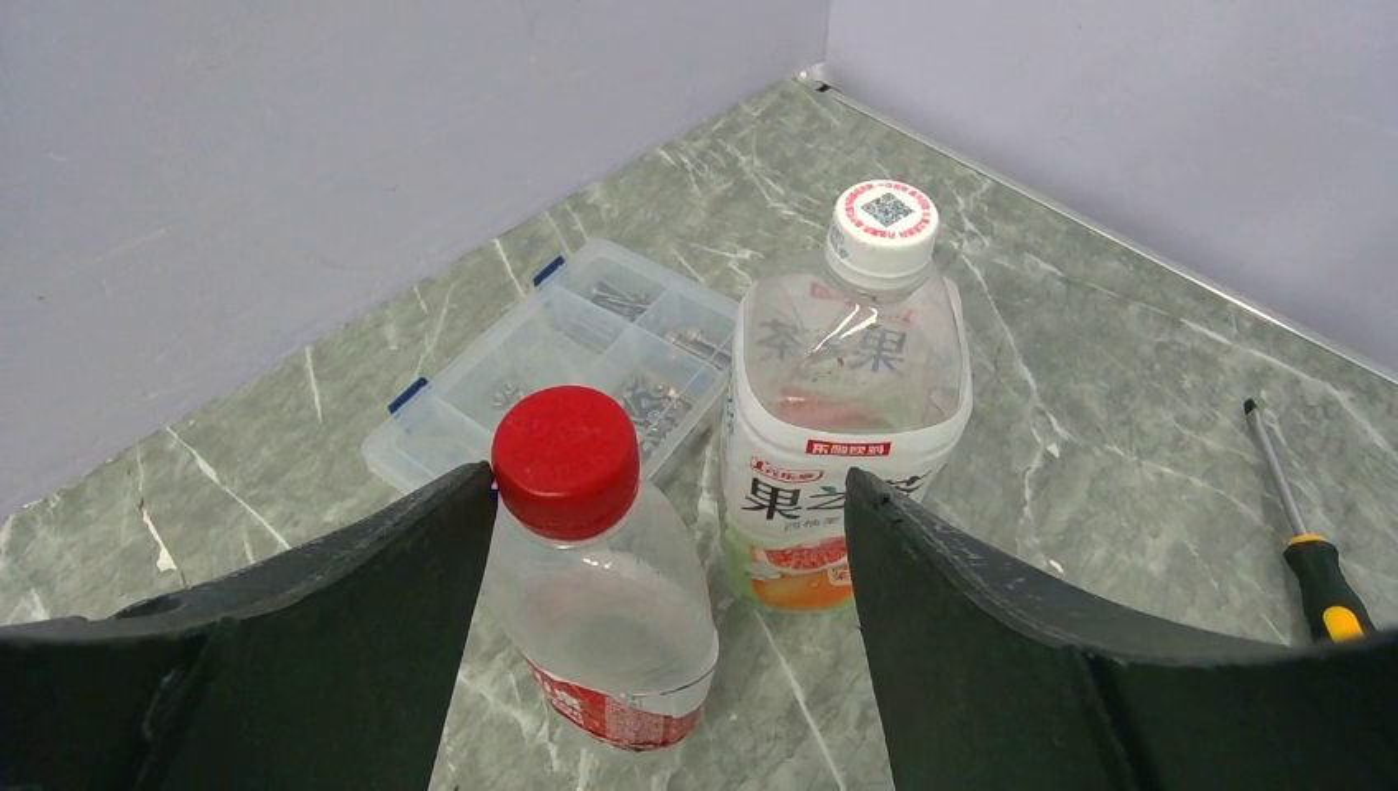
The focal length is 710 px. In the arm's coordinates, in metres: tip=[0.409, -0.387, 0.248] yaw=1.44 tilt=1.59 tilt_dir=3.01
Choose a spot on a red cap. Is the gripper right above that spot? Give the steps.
Red cap: pixel (566, 462)
Going straight down, the gripper lands at: (677, 608)
Offset right in the image ≈ -0.020 m
Offset up in the image ≈ 0.001 m
Image right, in the arm's axes = (cos(yaw), sin(yaw)) = (cos(1.44), sin(1.44)) = (0.130, 0.991)
Image up, in the arm's axes = (-sin(yaw), cos(yaw)) = (-0.991, 0.130)
Move = offset right · image right + offset up · image up = -0.020 · (0.130, 0.991) + 0.001 · (-0.991, 0.130) = (-0.004, -0.020) m
Goal = tip + move = (0.409, -0.387) + (-0.004, -0.020) = (0.405, -0.407) m
Length of the move = √((-0.004)² + (-0.020)²) = 0.02040 m
Lined up (within 0.02 m)? 0.02040 ≥ 0.02, so no
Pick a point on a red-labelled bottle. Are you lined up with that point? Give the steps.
Red-labelled bottle: pixel (610, 635)
Going straight down, the gripper lands at: (677, 608)
Offset right in the image ≈ -0.018 m
Offset up in the image ≈ -0.008 m
Image right, in the arm's axes = (cos(yaw), sin(yaw)) = (cos(1.44), sin(1.44)) = (0.130, 0.991)
Image up, in the arm's axes = (-sin(yaw), cos(yaw)) = (-0.991, 0.130)
Move = offset right · image right + offset up · image up = -0.018 · (0.130, 0.991) + (-0.008) · (-0.991, 0.130) = (0.006, -0.019) m
Goal = tip + move = (0.409, -0.387) + (0.006, -0.019) = (0.415, -0.406) m
Length of the move = √(0.006² + (-0.019)²) = 0.01992 m
Lined up (within 0.02 m)? 0.01992 < 0.02, so yes
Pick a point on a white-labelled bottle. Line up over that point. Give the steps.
White-labelled bottle: pixel (849, 412)
Going straight down, the gripper lands at: (677, 608)
Offset right in the image ≈ 0.053 m
Offset up in the image ≈ 0.057 m
Image right, in the arm's axes = (cos(yaw), sin(yaw)) = (cos(1.44), sin(1.44)) = (0.130, 0.991)
Image up, in the arm's axes = (-sin(yaw), cos(yaw)) = (-0.991, 0.130)
Move = offset right · image right + offset up · image up = 0.053 · (0.130, 0.991) + 0.057 · (-0.991, 0.130) = (-0.050, 0.060) m
Goal = tip + move = (0.409, -0.387) + (-0.050, 0.060) = (0.359, -0.327) m
Length of the move = √((-0.050)² + 0.060²) = 0.078 m
Lined up to begin with (within 0.02 m)? 0.078 ≥ 0.02, so no
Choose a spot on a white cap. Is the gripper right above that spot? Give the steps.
White cap: pixel (887, 223)
Going straight down, the gripper lands at: (677, 608)
Offset right in the image ≈ 0.058 m
Offset up in the image ≈ 0.081 m
Image right, in the arm's axes = (cos(yaw), sin(yaw)) = (cos(1.44), sin(1.44)) = (0.130, 0.991)
Image up, in the arm's axes = (-sin(yaw), cos(yaw)) = (-0.991, 0.130)
Move = offset right · image right + offset up · image up = 0.058 · (0.130, 0.991) + 0.081 · (-0.991, 0.130) = (-0.073, 0.068) m
Goal = tip + move = (0.409, -0.387) + (-0.073, 0.068) = (0.336, -0.319) m
Length of the move = √((-0.073)² + 0.068²) = 0.100 m
Lined up (within 0.02 m)? 0.100 ≥ 0.02, so no
